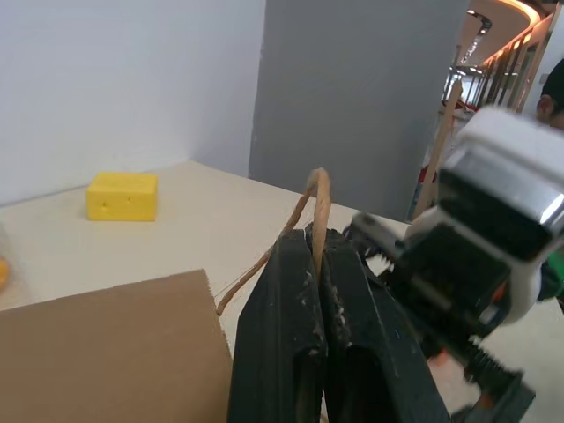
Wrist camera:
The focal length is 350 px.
> how far away is the spot at pixel (316, 228) from the spot at pixel (527, 306)
(Unit: cm)
approx. 11.5 centimetres
> Taking the spot at pixel (270, 279) as the reference, how far behind it is the spot at pixel (484, 395) in depth in cm?
approx. 7.0 centimetres
> The spot at pixel (527, 306): how much farther than the spot at pixel (471, 166) in cm?
approx. 2.6 centimetres
> For this photo, is the spot at pixel (511, 189) or the spot at pixel (316, 228) closer to the camera?
the spot at pixel (316, 228)
